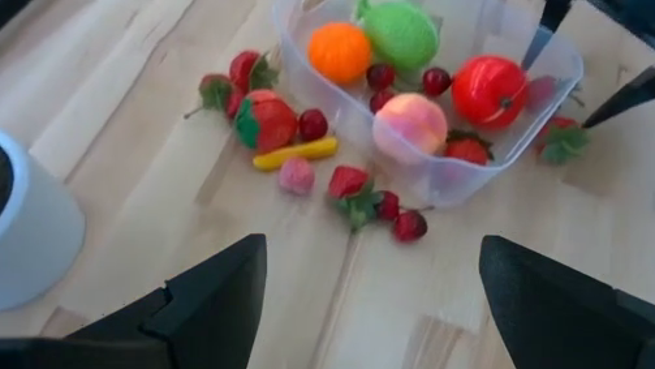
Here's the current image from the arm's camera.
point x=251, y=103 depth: 303 millimetres
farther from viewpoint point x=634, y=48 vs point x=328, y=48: Point x=634, y=48
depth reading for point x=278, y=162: 319 millimetres
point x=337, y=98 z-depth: 315 millimetres
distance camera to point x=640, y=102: 321 millimetres
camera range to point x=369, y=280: 293 millimetres
